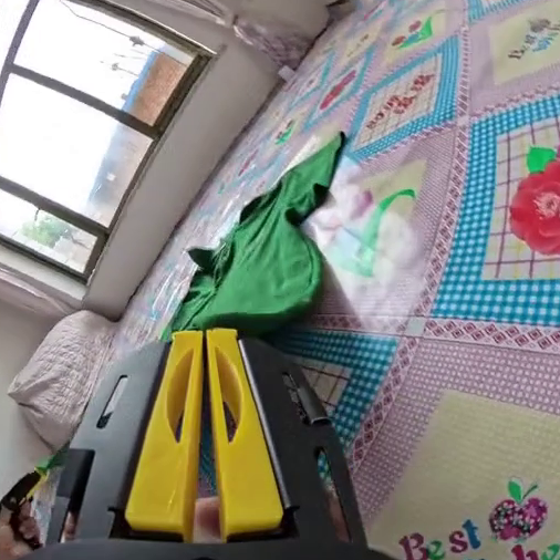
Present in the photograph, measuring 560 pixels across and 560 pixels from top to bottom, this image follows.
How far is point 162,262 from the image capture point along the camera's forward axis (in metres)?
2.022

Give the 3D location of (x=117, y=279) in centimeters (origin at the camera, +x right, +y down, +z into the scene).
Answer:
(-143.9, -4.4, 253.4)

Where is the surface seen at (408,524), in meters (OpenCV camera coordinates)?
(0.114, 0.183, 0.189)

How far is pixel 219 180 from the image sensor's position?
1.722 m

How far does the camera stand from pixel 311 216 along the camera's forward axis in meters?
0.593

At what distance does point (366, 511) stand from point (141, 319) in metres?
1.705

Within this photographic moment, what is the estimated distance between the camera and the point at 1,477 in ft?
5.196

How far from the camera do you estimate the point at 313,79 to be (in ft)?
3.829

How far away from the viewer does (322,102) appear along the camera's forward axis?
0.915m

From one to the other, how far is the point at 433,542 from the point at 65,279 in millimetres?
3369

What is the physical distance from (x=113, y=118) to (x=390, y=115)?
2255 millimetres

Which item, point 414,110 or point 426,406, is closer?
point 426,406

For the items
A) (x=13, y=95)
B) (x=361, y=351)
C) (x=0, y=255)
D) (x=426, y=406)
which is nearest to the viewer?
(x=426, y=406)

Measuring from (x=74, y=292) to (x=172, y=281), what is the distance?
1.944m

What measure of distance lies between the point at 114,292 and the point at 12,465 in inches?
75.72

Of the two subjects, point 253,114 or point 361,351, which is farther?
point 253,114

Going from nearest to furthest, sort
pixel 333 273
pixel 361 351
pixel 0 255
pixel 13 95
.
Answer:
pixel 361 351 → pixel 333 273 → pixel 13 95 → pixel 0 255

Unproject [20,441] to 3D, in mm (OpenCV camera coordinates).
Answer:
(-2331, 1399, 1888)

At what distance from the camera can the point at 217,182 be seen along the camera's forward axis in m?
1.773

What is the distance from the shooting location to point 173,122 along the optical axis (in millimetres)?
1913

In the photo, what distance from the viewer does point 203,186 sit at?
7.228ft

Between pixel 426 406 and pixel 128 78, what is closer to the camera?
pixel 426 406

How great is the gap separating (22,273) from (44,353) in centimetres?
87.3
